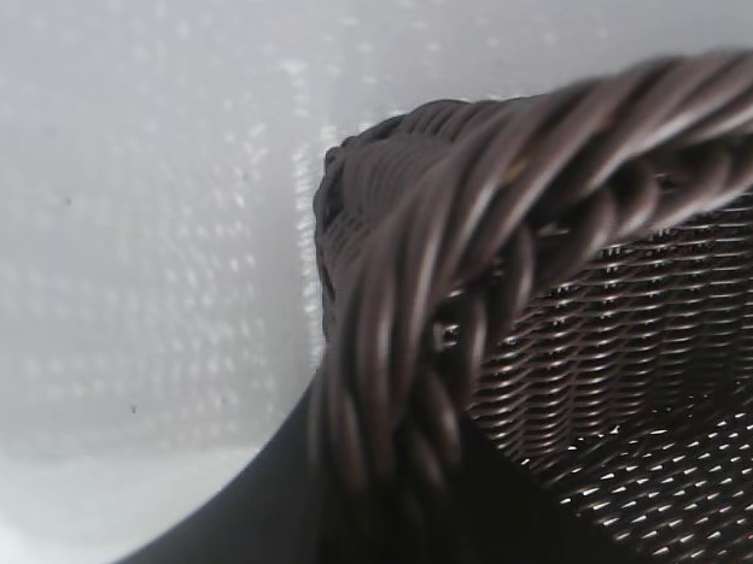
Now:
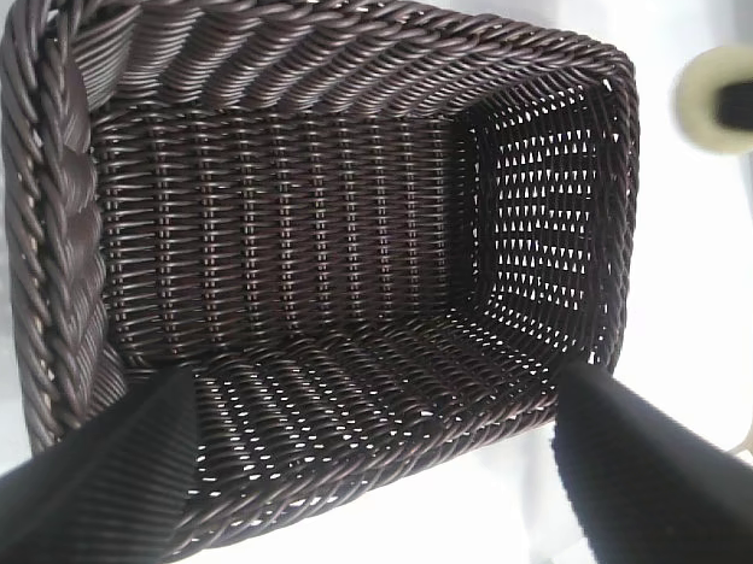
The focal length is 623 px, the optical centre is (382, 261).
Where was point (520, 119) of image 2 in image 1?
out of view
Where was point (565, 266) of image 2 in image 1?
out of view
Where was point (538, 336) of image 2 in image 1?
out of view
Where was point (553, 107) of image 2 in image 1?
out of view
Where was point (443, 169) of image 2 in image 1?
out of view
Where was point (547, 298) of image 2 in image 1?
out of view
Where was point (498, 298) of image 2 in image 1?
out of view
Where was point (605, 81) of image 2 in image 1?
out of view
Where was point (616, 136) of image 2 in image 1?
out of view
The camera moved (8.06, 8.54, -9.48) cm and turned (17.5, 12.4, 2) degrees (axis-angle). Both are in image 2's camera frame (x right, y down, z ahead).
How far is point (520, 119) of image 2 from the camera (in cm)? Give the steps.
In image 1: out of view, so can't triangulate
Depth ≈ 34.4 cm
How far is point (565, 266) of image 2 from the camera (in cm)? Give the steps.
In image 1: out of view, so can't triangulate
Depth ≈ 34.2 cm
